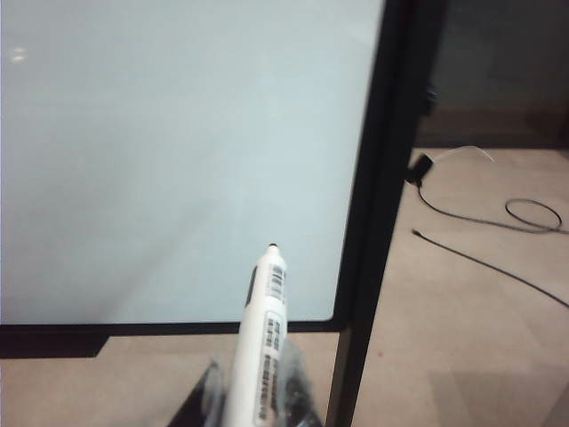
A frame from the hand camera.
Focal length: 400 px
Q: Give the 3D distance separating the pen seen at (259, 347) and the whiteboard seen at (159, 160).
A: 21.9 cm
B: 10.2 cm
A: A
Q: what is distance of the whiteboard seen at (159, 160) to the camera
A: 56.4 cm
B: 29.4 cm
A: B
Q: Distance from the spot at (154, 197) to the spot at (324, 115)?
A: 14.2 cm
B: 9.1 cm
A: A
Q: Of the pen seen at (259, 347) and the spot at (324, 115), which has the smaller depth?
A: the spot at (324, 115)
B: the pen seen at (259, 347)
A: B
Q: Need to know how much deeper the spot at (421, 134) is than the spot at (278, 278).
A: 227.1 cm
B: 27.1 cm
C: 55.0 cm
D: 111.8 cm
A: A
